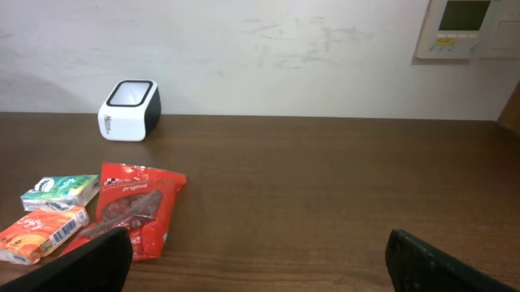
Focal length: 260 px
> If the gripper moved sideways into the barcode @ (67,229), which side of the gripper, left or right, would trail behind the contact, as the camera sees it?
right
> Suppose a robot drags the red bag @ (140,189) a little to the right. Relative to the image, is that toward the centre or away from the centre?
toward the centre
